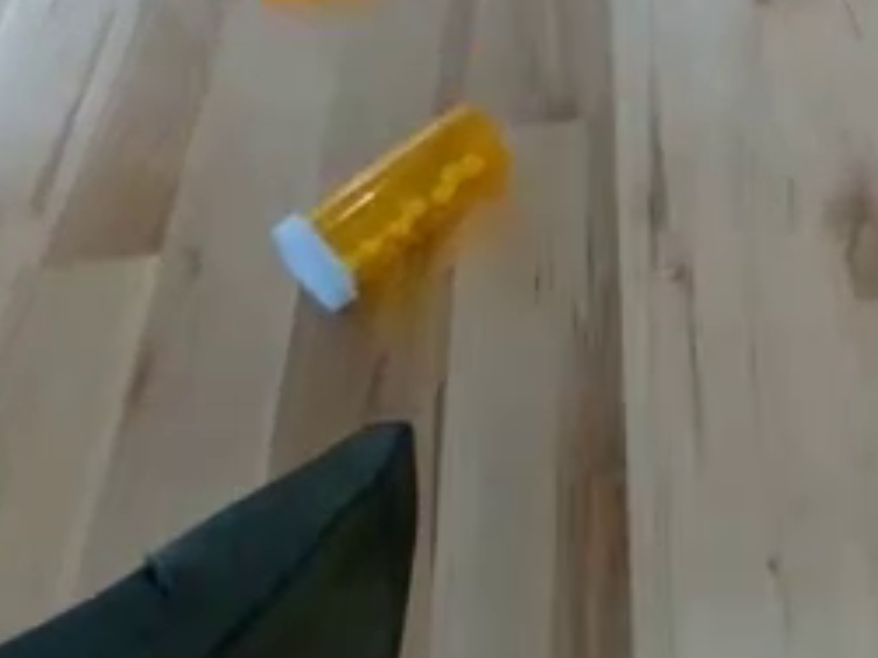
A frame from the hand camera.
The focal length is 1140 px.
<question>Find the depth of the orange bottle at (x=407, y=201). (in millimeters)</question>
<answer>308 millimetres</answer>
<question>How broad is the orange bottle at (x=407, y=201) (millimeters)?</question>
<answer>24 millimetres</answer>
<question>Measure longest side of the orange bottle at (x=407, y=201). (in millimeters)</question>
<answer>68 millimetres</answer>
